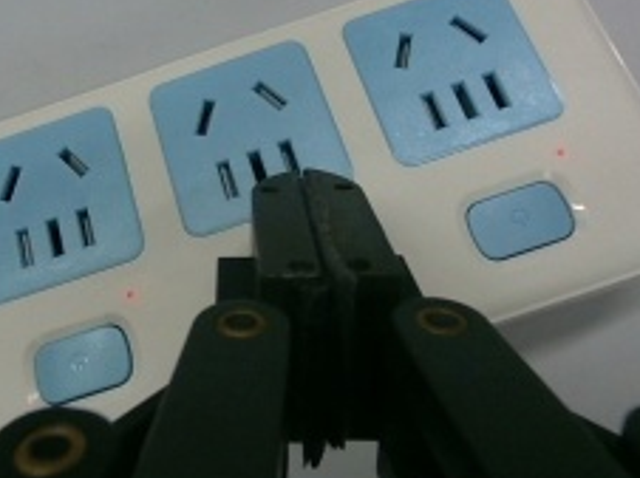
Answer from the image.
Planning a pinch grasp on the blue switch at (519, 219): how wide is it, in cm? Best guess: 1.1 centimetres.
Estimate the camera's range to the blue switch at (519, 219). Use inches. Roughly 4.4 inches from the viewpoint.
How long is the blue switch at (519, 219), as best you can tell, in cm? 1.7 centimetres end to end.
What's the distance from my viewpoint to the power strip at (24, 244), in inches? Looks like 4.7 inches.
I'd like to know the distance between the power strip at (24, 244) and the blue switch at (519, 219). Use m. About 0.094 metres.
